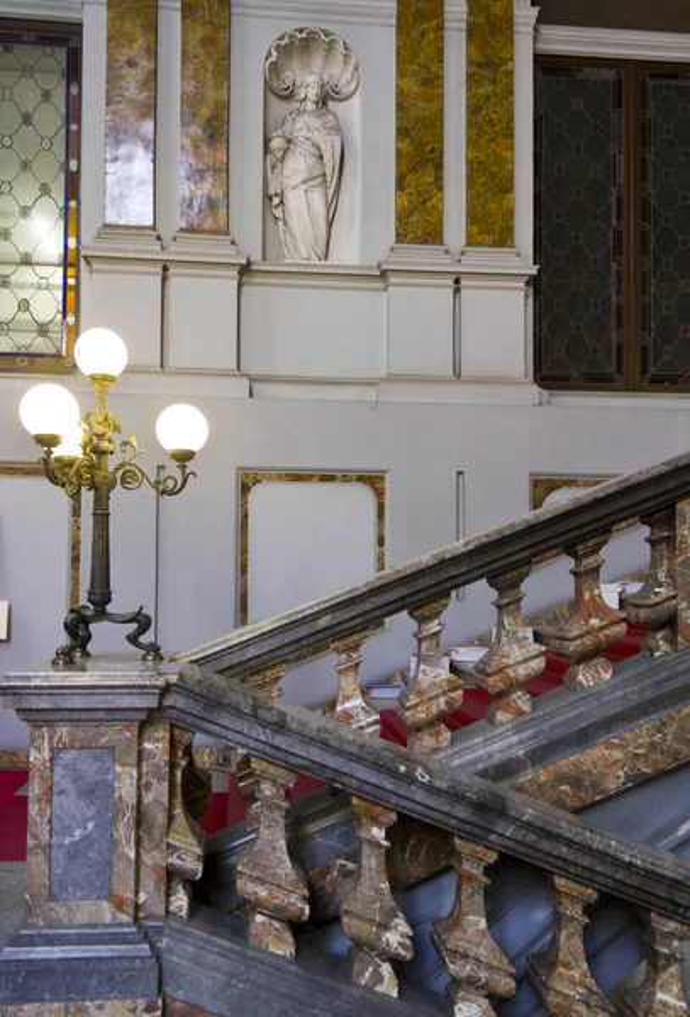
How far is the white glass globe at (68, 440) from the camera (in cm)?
385.9
